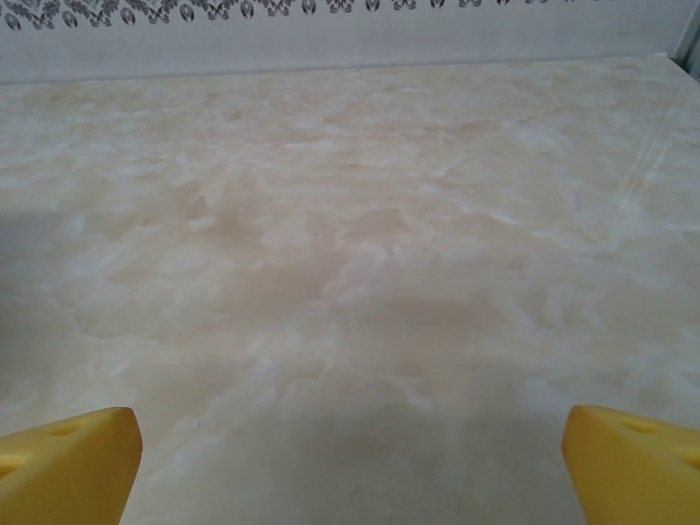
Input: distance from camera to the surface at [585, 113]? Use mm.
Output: approximately 319 millimetres
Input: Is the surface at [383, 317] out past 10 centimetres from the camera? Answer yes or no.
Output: yes
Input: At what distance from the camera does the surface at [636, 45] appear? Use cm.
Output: approximately 41.1 centimetres
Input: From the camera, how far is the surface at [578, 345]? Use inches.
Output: approximately 7.3 inches
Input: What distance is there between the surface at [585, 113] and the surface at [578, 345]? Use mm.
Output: approximately 215 millimetres
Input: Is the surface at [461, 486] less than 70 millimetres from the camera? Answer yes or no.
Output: no
